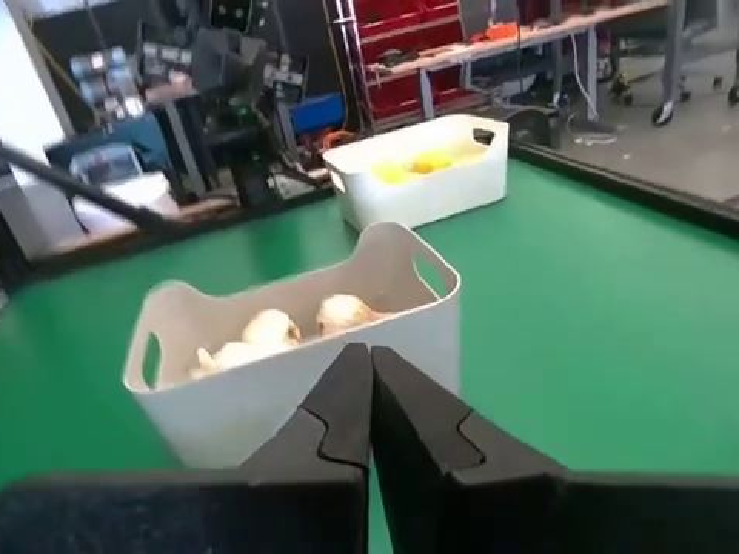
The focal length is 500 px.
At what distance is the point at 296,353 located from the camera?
0.253m

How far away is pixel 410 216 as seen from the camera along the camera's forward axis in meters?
0.561

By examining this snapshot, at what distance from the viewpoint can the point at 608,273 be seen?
418 millimetres

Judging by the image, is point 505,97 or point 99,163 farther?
point 505,97

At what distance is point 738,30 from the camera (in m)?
3.587

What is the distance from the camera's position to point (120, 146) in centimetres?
242.2

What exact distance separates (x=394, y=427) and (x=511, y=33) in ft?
12.477

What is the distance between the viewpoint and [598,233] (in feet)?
1.586

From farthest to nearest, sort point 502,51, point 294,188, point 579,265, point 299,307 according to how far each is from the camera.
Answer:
point 502,51 → point 294,188 → point 579,265 → point 299,307

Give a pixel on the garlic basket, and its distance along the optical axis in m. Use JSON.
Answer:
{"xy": [290, 362], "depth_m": 0.254}

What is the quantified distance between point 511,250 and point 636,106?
4005 millimetres

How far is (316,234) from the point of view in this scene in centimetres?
61.6

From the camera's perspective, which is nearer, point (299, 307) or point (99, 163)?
point (299, 307)

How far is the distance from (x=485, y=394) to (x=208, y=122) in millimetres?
528

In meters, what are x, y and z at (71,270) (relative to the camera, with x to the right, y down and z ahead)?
(-0.429, -0.010, 0.680)

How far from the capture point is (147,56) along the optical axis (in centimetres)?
49.0

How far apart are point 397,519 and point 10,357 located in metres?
0.552

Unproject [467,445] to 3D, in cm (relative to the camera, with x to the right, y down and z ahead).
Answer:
(1.3, 2.2, 6.6)
